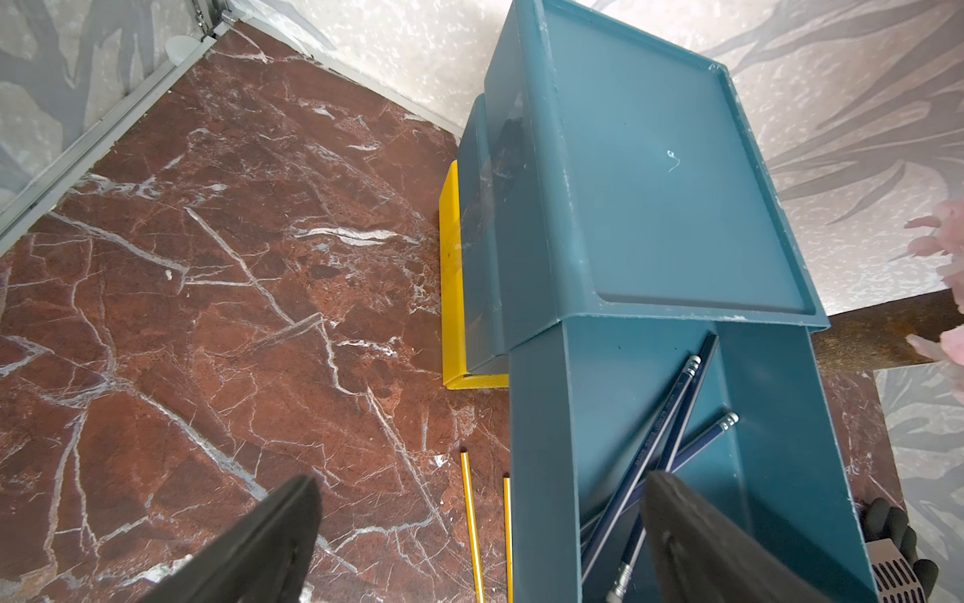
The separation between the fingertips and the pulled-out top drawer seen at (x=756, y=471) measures 24.4cm.
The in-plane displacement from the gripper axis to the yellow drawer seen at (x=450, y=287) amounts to 2.8cm left and 5.2cm down.
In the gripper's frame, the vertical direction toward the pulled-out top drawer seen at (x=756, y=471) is down.
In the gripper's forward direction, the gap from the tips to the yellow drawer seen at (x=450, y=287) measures 23.9cm.
